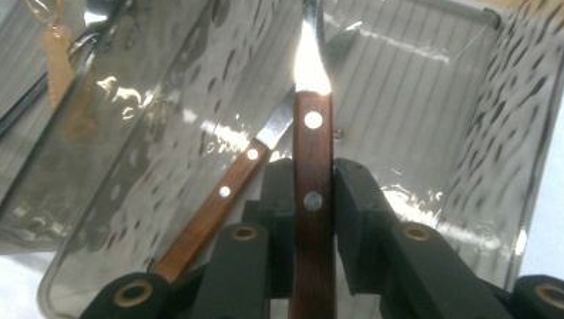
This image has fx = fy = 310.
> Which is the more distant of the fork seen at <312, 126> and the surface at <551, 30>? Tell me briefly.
My answer is the surface at <551, 30>.
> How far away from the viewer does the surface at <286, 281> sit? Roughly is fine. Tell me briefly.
Its depth is about 7cm.
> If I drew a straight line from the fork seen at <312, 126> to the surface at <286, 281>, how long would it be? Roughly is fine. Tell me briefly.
roughly 4cm
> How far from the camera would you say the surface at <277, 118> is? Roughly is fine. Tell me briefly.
Roughly 20cm from the viewpoint.
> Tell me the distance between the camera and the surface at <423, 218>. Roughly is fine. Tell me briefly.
About 18cm.
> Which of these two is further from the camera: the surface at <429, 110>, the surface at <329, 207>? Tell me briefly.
The surface at <429, 110> is further.
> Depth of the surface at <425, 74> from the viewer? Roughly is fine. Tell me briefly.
It's roughly 21cm from the lens.
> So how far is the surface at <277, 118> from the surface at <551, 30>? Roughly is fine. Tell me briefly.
Looks like 15cm.
